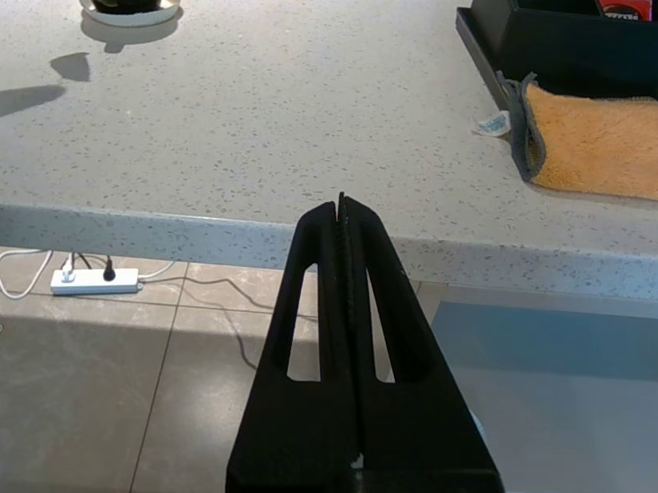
**Distance of the orange cloth at (630, 147) relative to the tiled floor at (21, 396)?**
47.7 in

**Depth reading at the tiled floor at (21, 396)?**
42.6 in

**Does the spot at pixel (209, 48) or the orange cloth at (630, 147) sit farther from the camera?**
The spot at pixel (209, 48)

**Let me know the depth of the spot at pixel (176, 373).**
45.8 in

**Along the viewing direction, how far away is the spot at pixel (514, 363)?**
28.5 in

**What distance is the spot at pixel (213, 95) from the camera at?**
16.0 in

**As seen in the photo, which lies farther from the camera: the spot at pixel (485, 329) or the spot at pixel (367, 110)?**
The spot at pixel (485, 329)

**What distance separates the spot at pixel (160, 374) from the camera?**
45.5 in

